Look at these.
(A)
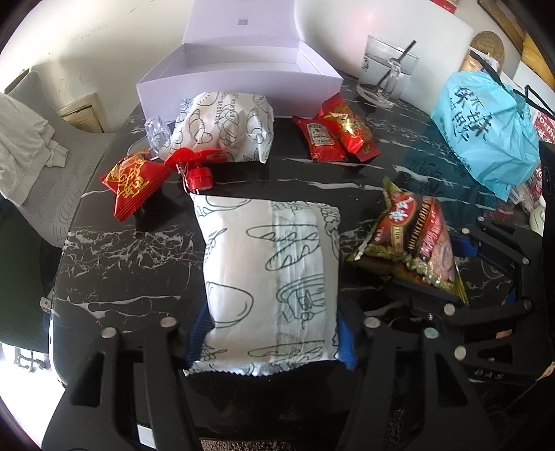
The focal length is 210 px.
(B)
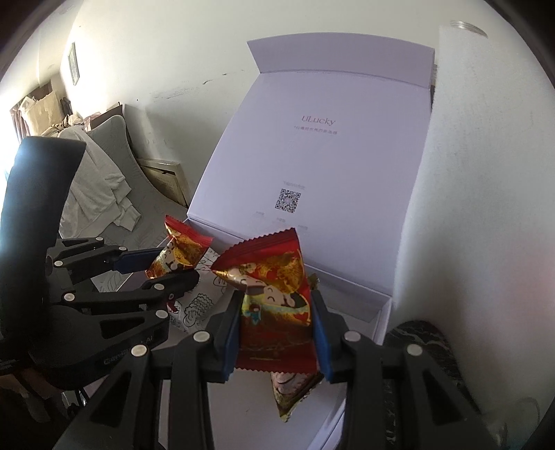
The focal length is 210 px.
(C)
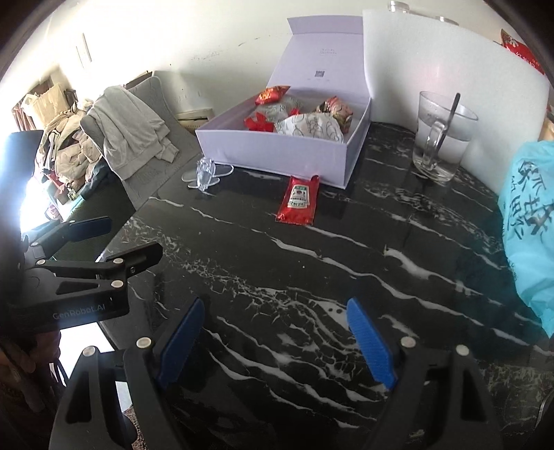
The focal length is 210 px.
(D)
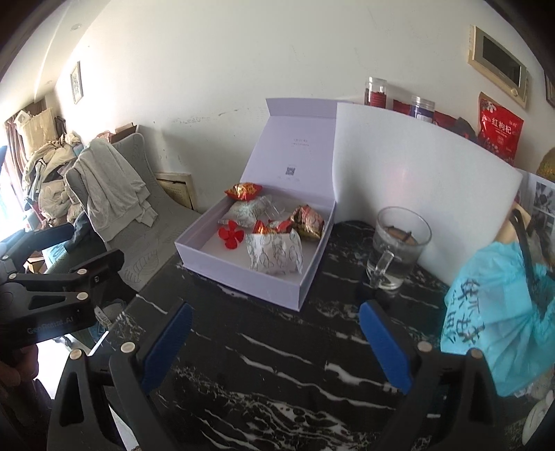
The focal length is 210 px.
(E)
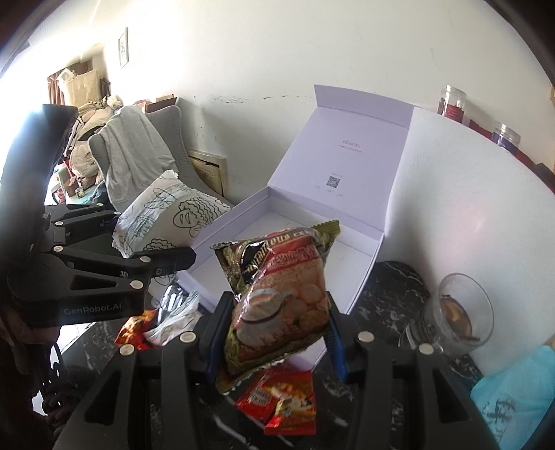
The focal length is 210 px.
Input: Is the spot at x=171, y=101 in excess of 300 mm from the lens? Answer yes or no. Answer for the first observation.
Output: no
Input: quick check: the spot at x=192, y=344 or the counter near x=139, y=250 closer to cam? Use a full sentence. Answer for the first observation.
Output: Of the spot at x=192, y=344 and the counter near x=139, y=250, the one in front from the camera's view is the spot at x=192, y=344.
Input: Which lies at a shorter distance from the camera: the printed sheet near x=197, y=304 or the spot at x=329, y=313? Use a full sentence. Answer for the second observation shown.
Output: Of the printed sheet near x=197, y=304 and the spot at x=329, y=313, the one in front from the camera's view is the spot at x=329, y=313.
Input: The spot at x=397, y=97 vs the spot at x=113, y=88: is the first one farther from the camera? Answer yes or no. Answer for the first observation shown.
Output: no
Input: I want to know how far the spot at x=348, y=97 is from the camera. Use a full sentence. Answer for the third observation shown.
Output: The spot at x=348, y=97 has a depth from the camera of 320 mm.
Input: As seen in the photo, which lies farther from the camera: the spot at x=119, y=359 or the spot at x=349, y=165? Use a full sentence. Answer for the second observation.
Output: Looking at the spot at x=119, y=359 and the spot at x=349, y=165, the one further back is the spot at x=349, y=165.
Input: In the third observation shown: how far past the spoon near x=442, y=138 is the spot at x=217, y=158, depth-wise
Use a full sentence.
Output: With the spoon near x=442, y=138 set to zero depth, the spot at x=217, y=158 sits at 134 mm.
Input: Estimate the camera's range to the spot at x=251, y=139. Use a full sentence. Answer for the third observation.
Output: The spot at x=251, y=139 sits 244 mm from the camera.
